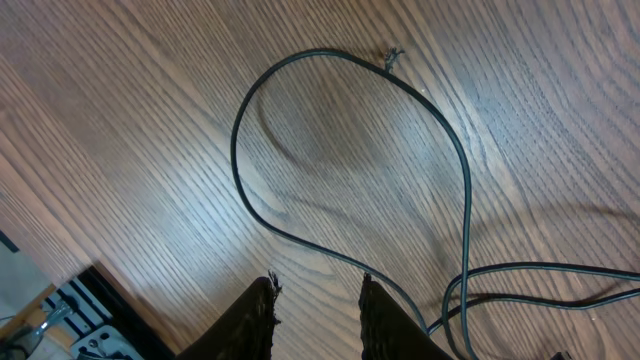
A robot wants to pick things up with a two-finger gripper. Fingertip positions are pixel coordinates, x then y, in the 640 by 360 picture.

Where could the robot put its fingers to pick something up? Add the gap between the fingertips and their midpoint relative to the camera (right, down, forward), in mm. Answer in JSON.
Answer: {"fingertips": [[423, 299], [458, 300]], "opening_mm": 28, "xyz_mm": [99, 99, 267]}

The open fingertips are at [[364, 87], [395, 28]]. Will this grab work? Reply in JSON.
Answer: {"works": true}

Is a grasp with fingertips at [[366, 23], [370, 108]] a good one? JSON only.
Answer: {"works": true}

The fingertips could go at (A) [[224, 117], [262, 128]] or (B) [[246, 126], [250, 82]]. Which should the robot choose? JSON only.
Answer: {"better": "A", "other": "too_narrow"}

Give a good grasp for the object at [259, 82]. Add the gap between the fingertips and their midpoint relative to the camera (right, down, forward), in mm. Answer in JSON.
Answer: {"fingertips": [[226, 121], [259, 130]], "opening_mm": 26, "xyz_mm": [-59, -41, 246]}

